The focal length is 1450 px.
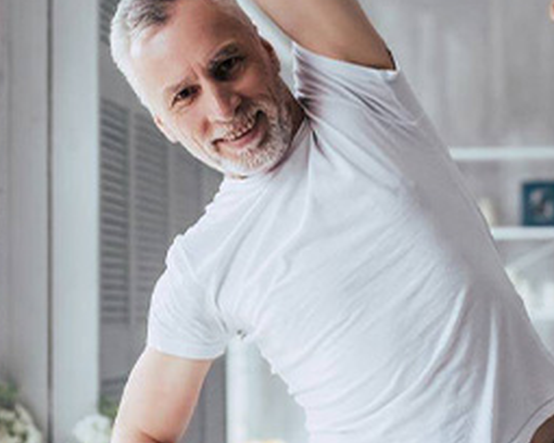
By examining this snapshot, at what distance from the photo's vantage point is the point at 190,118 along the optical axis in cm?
158

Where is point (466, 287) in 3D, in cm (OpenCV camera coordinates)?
(20, 7, 151)

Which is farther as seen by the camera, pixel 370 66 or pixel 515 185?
pixel 515 185

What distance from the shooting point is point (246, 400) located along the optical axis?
6.75 m

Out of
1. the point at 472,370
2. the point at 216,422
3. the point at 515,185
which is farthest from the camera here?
the point at 515,185

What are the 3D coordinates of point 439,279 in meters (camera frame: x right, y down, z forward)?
(0.17, 0.06, 1.51)

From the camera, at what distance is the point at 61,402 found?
126 inches

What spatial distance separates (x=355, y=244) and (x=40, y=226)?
1809mm

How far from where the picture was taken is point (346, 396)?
1.56 metres

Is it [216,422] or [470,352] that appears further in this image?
[216,422]

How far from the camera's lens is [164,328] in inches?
66.3

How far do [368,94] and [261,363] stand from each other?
5.36 meters

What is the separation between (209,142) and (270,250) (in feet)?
0.44

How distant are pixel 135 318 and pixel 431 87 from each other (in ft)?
11.1

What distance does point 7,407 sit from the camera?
10.5 ft

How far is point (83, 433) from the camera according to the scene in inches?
121

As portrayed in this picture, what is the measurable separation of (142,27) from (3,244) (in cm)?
174

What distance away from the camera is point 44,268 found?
322cm

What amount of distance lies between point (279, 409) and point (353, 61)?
17.6ft

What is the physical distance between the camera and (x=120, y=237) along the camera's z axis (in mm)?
3451

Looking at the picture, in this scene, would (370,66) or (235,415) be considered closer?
(370,66)

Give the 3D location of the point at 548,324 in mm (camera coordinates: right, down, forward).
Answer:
(1256, 479, 6673)

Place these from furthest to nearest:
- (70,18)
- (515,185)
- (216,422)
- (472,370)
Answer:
(515,185)
(216,422)
(70,18)
(472,370)
